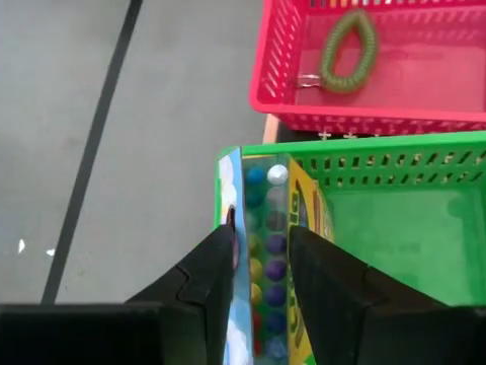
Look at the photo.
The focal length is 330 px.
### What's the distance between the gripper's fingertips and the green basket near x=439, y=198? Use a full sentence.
The gap between the jaw tips and the green basket is about 13.4 cm.

